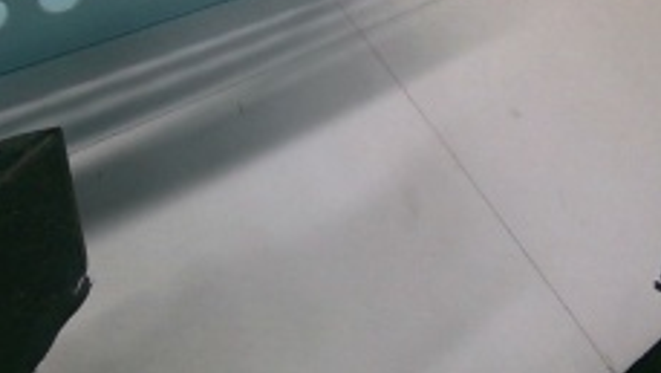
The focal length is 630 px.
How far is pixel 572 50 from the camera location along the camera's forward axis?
0.624 feet

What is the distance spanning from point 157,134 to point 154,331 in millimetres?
45

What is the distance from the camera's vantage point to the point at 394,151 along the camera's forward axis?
0.518ft

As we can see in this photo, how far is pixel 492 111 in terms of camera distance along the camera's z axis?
0.563 ft

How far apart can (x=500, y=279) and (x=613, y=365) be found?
0.034 meters

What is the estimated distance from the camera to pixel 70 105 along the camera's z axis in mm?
141

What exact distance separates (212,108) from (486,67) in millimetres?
79

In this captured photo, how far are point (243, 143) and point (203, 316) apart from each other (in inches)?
1.67

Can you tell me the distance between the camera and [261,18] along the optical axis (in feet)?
0.542

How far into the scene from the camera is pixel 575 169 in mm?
170

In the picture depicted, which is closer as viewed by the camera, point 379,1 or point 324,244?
point 324,244

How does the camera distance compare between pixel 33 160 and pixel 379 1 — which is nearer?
pixel 33 160

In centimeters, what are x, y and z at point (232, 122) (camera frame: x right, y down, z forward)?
(-2.3, -1.5, 15.0)

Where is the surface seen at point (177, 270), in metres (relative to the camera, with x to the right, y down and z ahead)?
(-0.032, 0.018, 0.131)

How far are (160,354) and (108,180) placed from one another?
0.039 metres

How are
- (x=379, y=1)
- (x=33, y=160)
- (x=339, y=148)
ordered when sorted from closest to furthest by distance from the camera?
(x=33, y=160) < (x=339, y=148) < (x=379, y=1)

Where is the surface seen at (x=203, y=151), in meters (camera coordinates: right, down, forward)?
(-0.029, -0.008, 0.145)

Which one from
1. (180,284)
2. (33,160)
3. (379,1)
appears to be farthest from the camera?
(379,1)

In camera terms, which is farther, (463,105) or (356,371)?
(463,105)

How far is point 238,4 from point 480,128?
0.235 feet

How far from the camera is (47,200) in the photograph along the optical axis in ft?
0.259

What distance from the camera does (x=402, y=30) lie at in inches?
6.94

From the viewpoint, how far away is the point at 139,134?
0.467 ft
